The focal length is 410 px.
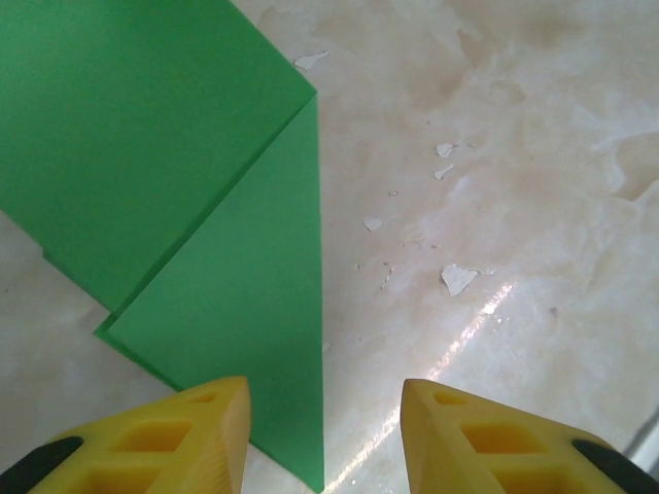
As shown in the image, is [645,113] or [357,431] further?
[645,113]

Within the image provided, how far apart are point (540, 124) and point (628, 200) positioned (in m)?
0.054

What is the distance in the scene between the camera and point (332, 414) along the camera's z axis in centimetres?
15.9

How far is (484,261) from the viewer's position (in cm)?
17.4

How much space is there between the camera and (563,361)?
17.1 cm

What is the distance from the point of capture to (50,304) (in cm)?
15.4

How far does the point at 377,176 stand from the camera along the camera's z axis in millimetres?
175

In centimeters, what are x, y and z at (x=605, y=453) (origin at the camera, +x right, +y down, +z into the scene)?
(4.3, 3.1, 6.1)

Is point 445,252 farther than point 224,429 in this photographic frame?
Yes

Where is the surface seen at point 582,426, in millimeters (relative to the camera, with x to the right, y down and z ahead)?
(109, 74, 168)

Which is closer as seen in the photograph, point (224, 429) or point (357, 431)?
point (224, 429)

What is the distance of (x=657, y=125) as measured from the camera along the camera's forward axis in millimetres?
192

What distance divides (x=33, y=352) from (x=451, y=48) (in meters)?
0.218

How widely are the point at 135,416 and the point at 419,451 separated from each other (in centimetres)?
5.4

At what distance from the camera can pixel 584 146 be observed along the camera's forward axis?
18.7 centimetres

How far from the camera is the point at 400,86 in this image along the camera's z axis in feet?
0.596

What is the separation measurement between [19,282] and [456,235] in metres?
0.177

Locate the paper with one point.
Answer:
[154, 134]
